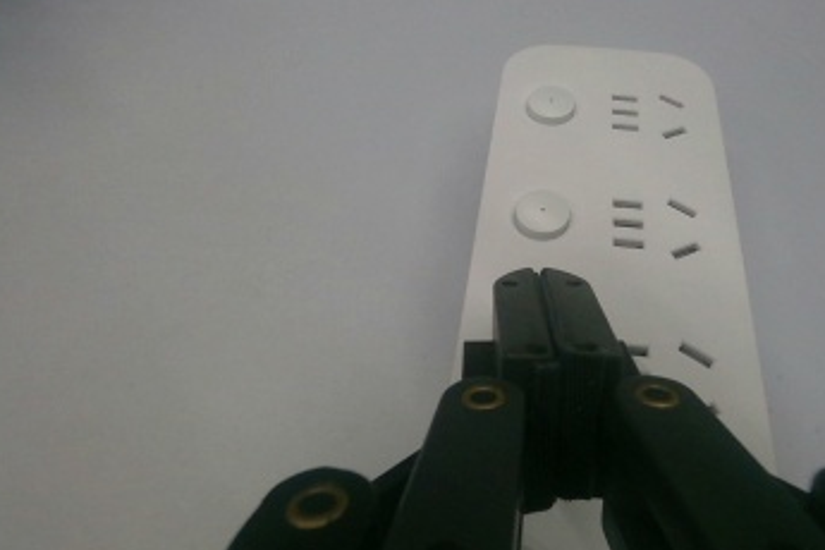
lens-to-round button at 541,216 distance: 13 cm
